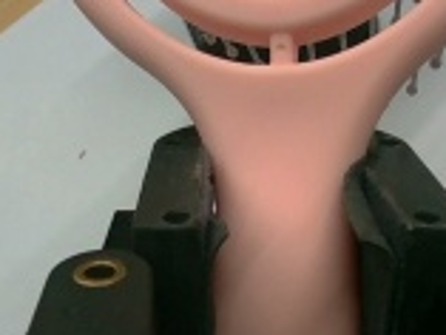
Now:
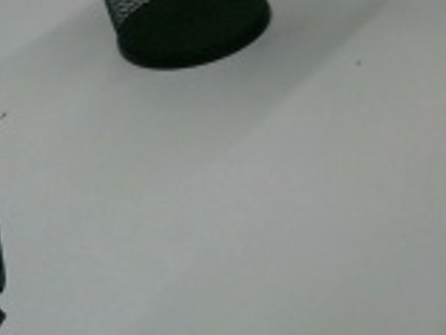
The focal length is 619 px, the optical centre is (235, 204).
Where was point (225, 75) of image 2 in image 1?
hidden
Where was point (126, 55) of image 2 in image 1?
hidden
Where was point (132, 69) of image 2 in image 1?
hidden
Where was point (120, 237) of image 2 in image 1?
out of view
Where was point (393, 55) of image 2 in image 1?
out of view
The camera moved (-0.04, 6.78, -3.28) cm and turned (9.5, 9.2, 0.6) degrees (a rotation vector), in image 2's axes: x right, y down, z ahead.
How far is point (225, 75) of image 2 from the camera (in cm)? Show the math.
Match in image 1: hidden, so can't triangulate
Estimated depth: about 29.4 cm
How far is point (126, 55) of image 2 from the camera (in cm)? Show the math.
Match in image 1: hidden, so can't triangulate
Estimated depth: about 32.0 cm
